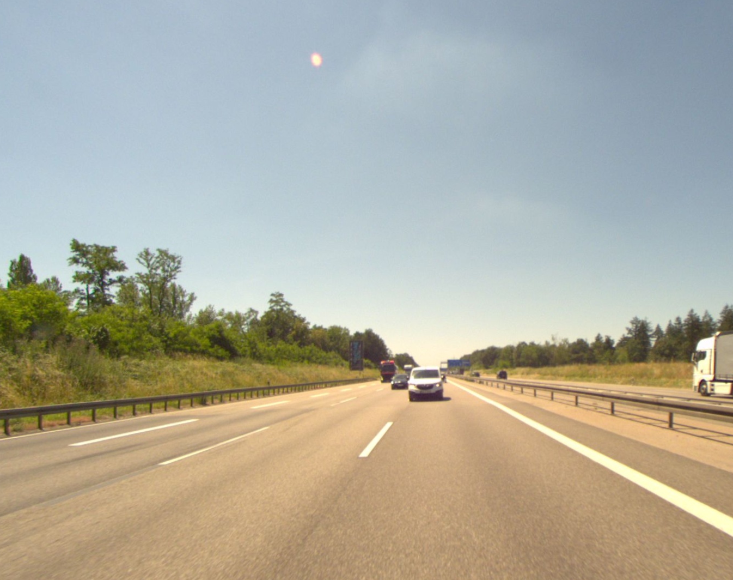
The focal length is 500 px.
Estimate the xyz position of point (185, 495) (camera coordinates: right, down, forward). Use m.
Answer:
(-2.58, 2.99, 7.26)

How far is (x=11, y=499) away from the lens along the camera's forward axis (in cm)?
783

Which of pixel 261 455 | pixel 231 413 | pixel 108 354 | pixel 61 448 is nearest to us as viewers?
pixel 261 455

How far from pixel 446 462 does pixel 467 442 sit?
179cm

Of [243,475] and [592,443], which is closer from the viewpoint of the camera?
[243,475]

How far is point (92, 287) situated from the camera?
259 feet

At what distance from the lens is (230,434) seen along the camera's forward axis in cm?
1478

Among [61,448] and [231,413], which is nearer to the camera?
[61,448]

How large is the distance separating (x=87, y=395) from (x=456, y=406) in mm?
17173

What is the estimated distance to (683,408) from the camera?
9389 millimetres

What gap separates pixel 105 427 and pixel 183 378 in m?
16.4

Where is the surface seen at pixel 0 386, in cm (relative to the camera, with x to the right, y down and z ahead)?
(-1350, 382, 2062)

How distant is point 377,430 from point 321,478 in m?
6.19

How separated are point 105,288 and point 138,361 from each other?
52.1 metres

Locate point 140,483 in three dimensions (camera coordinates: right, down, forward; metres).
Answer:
(-3.68, 3.22, 8.42)

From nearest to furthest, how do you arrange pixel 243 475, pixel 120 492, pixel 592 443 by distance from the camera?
pixel 120 492 < pixel 243 475 < pixel 592 443

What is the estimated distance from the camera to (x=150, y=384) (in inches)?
1206

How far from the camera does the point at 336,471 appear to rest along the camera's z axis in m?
8.27

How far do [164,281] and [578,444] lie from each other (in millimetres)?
84629

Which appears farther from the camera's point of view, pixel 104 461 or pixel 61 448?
pixel 61 448

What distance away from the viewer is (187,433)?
51.1 feet

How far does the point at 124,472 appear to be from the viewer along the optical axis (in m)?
9.48

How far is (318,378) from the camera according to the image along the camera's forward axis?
6556 cm
